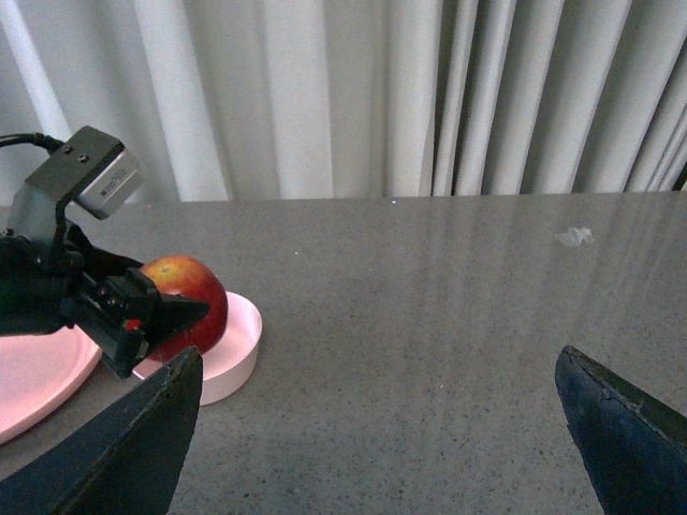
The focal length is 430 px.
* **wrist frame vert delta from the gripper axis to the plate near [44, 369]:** 216 mm down
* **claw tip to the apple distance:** 261 mm
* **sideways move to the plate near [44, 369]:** 290 mm to the left
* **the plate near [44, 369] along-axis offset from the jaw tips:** 217 mm
